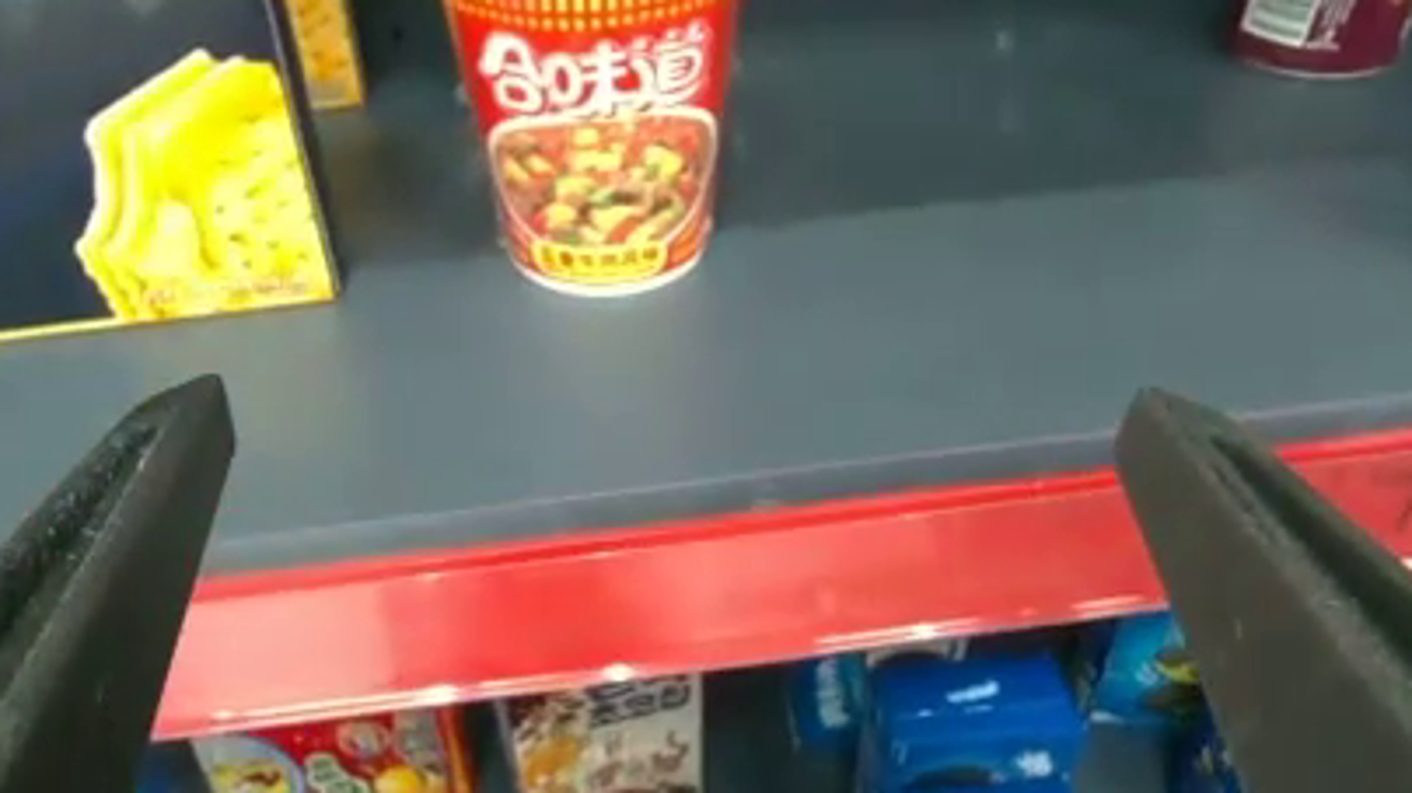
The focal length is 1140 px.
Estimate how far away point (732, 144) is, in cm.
42.4
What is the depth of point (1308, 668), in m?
0.089
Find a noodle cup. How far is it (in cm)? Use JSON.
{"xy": [592, 71], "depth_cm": 29.8}
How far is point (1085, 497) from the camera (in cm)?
29.7
